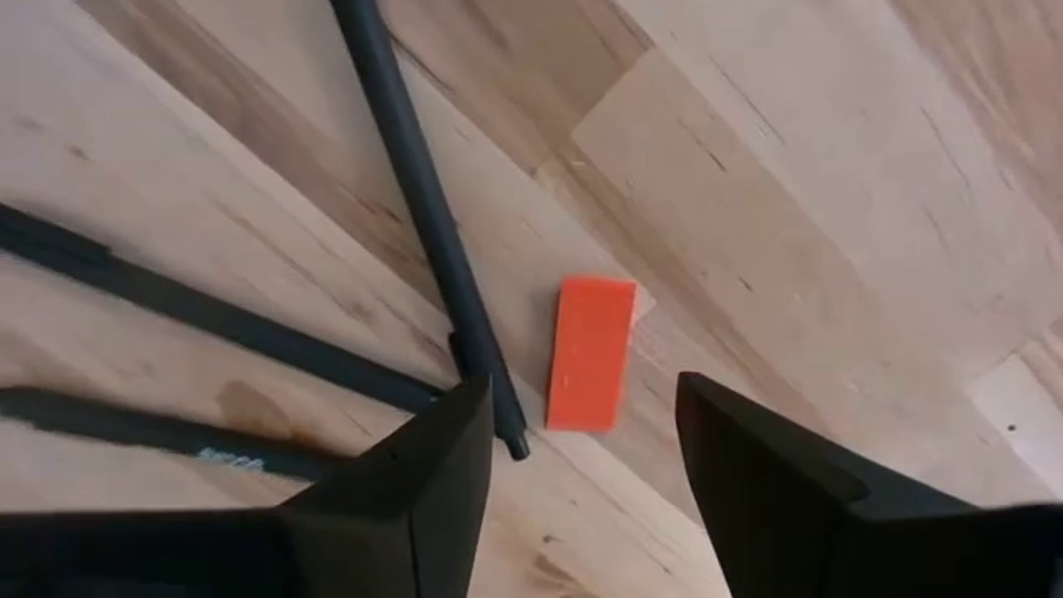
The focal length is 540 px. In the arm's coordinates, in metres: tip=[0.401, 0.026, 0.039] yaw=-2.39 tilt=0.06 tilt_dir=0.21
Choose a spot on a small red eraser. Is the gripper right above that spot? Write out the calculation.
Small red eraser: at (595, 304)
Spot straight below the gripper: (588, 321)
Error right in the picture: about 0.002 m
Error up in the picture: about 0.005 m
Picture right, in the arm's axes = (cos(yaw), sin(yaw)) = (cos(-2.39), sin(-2.39)) = (-0.731, -0.683)
Picture up, in the arm's axes = (-sin(yaw), cos(yaw)) = (0.683, -0.731)
Move = error right * picture right + error up * picture up = 0.002 * (-0.731, -0.683) + 0.005 * (0.683, -0.731) = (0.002, -0.005) m
New position = tip + move = (0.401, 0.026) + (0.002, -0.005) = (0.403, 0.021) m
Length of the move = sqrt(0.002^2 + (-0.005)^2) = 0.005 m
Lined up (within 0.02 m)? 0.005 < 0.02, so yes
